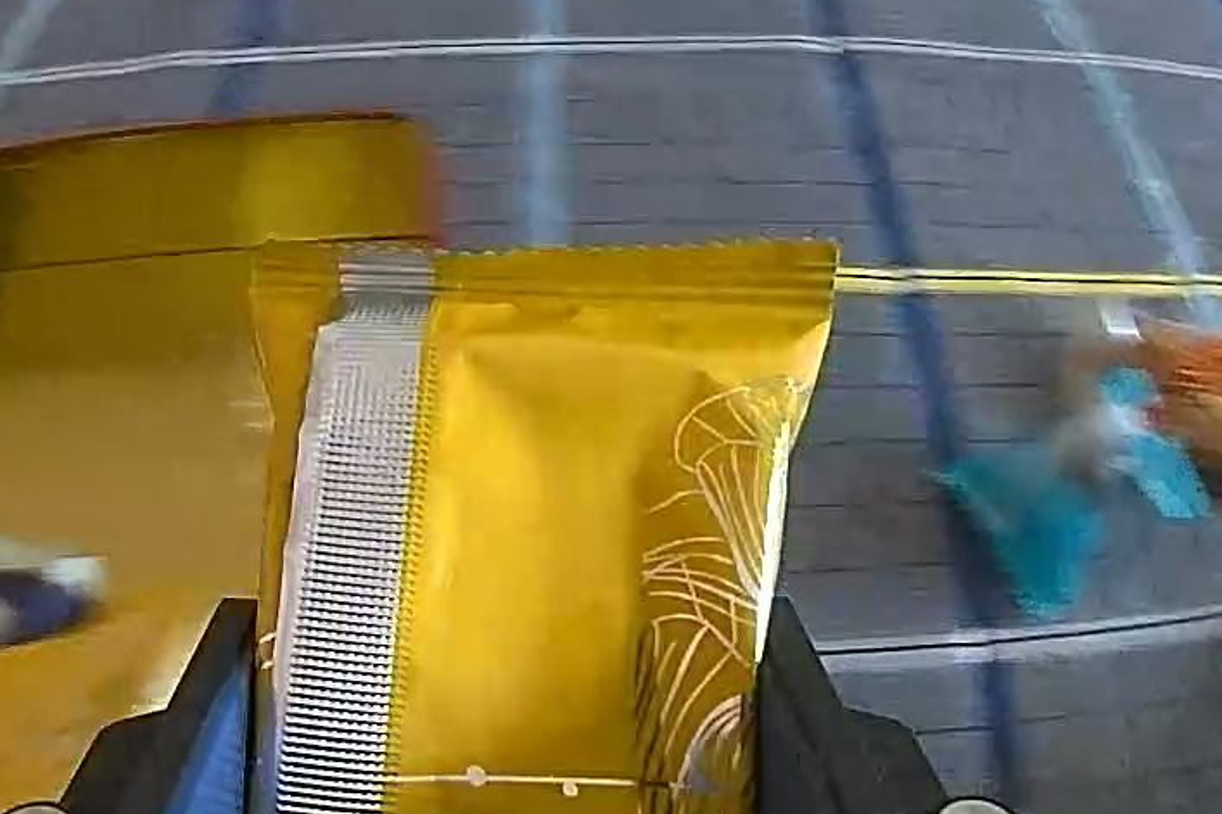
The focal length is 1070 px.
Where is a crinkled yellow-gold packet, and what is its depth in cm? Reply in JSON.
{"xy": [526, 460], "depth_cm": 10.8}
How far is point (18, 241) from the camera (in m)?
0.280
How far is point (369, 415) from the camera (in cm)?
10.9
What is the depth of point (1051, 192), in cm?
30.1
